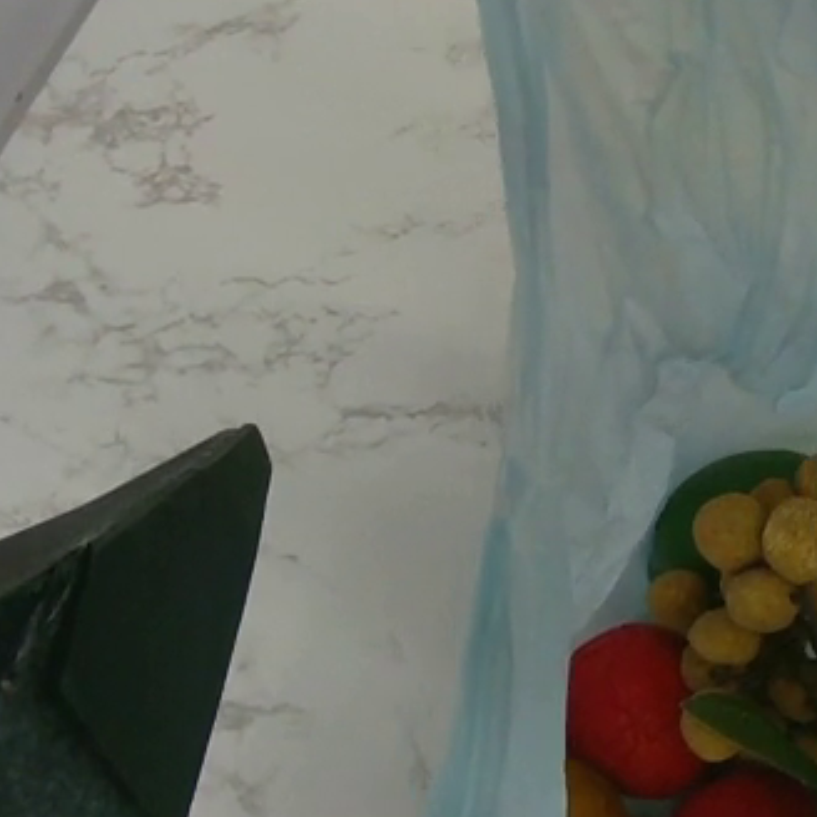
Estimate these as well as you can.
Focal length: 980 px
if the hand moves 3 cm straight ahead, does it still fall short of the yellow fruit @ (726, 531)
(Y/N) Y
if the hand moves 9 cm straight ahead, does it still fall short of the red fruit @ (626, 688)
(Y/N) N
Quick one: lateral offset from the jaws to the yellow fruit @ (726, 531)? 0.063 m to the right
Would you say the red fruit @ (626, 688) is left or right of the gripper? right
